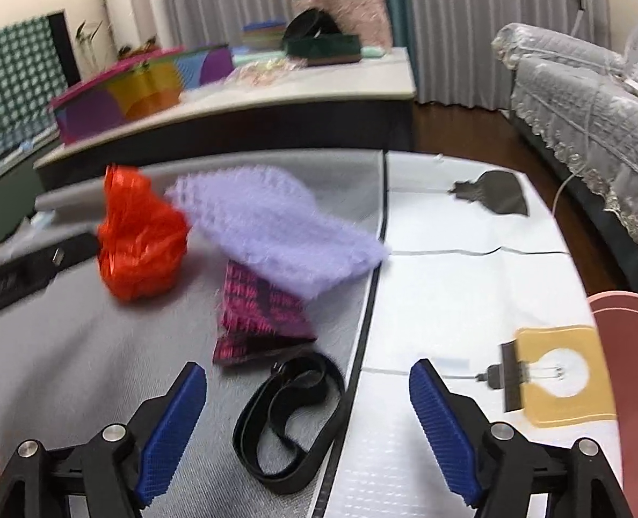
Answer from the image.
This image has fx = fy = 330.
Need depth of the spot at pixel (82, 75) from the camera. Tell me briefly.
Seen from the camera, the spot at pixel (82, 75) lies at a depth of 50.1 inches.

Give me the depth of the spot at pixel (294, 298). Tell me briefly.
Along the camera's viewing axis, the spot at pixel (294, 298) is 8.1 inches out.

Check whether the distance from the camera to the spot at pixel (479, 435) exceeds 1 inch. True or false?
true

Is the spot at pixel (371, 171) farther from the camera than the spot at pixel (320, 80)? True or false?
false

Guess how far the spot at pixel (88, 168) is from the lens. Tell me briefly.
The spot at pixel (88, 168) sits 14.7 inches from the camera.

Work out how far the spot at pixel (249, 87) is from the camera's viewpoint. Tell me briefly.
Measured from the camera, the spot at pixel (249, 87) is 14.8 inches away.

